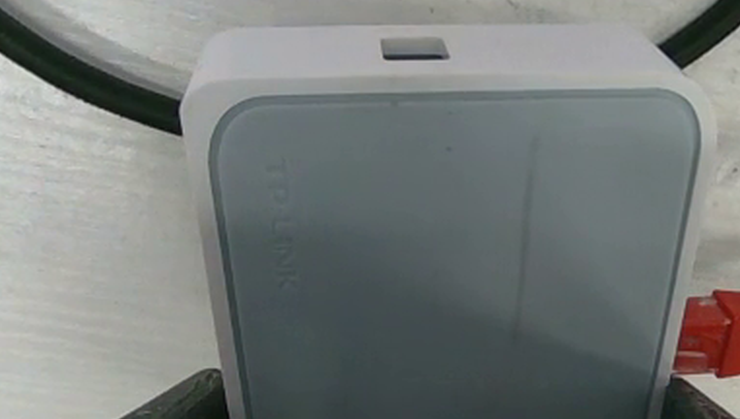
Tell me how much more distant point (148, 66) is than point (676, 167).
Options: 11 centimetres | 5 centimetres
5 centimetres
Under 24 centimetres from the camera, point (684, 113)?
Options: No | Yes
Yes
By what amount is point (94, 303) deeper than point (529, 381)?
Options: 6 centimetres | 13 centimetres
6 centimetres
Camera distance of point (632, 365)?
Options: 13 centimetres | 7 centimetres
13 centimetres
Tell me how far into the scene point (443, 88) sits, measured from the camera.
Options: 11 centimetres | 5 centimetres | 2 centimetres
11 centimetres
